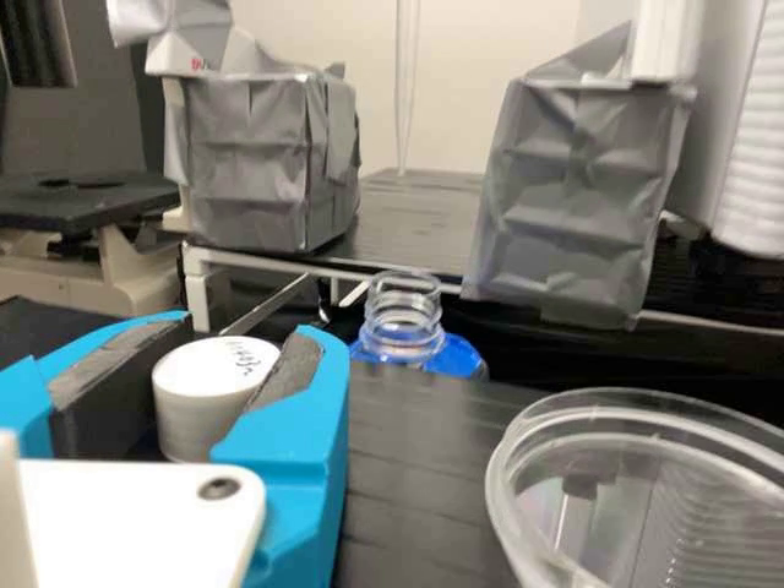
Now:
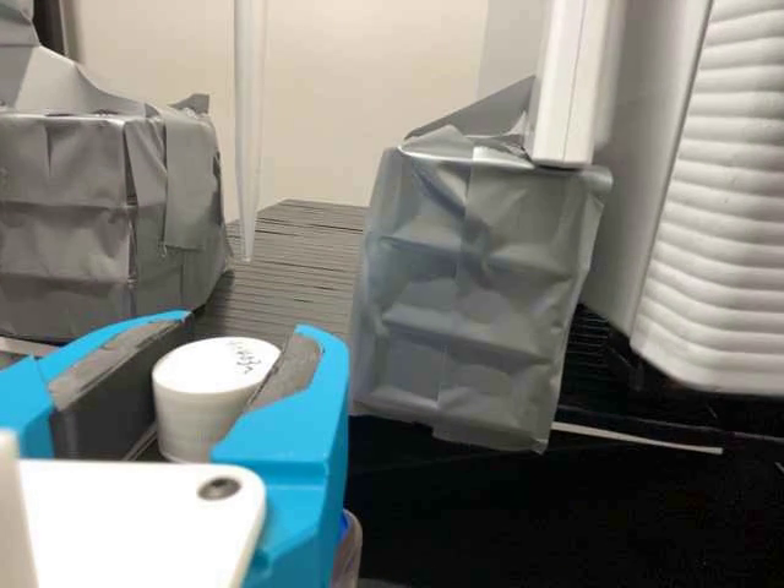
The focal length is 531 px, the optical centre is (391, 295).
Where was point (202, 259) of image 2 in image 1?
[346, 193]
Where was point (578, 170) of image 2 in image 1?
[668, 86]
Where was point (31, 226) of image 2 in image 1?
[234, 160]
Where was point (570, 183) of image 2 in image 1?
[661, 97]
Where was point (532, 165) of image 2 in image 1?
[629, 84]
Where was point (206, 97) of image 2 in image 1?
[342, 65]
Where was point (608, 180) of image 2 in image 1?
[693, 93]
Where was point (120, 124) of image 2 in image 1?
[303, 80]
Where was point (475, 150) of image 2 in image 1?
[583, 76]
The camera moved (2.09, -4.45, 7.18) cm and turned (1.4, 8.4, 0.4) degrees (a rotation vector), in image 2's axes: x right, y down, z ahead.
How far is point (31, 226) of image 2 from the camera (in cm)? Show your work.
Match in image 1: (234, 160)
Lens distortion: small
Corrected for the turn = (234, 160) rotated by (-1.4, -8.4, -0.4) degrees = (145, 168)
Disparity in x = 145 - 31 = 114 px
Pixels from centre = 145 - 391 = -246 px
Depth = (focal length * move right - pixels from centre * move ahead) / disparity = (531 * 2.09 - (-246) * 7.18) / 114 = (1109.79 - (-1766.28)) / 114 = 2876.07 / 114 = 25.2 cm
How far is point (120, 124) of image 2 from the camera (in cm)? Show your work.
Match in image 1: (303, 80)
Lens distortion: small
Corrected for the turn = (303, 80) rotated by (-1.4, -8.4, -0.4) degrees = (220, 88)
Disparity in x = 220 - 120 = 100 px
Pixels from centre = 220 - 391 = -171 px
Depth = (focal length * move right - pixels from centre * move ahead) / disparity = (531 * 2.09 - (-171) * 7.18) / 100 = (1109.79 - (-1227.78)) / 100 = 2337.57 / 100 = 23.4 cm
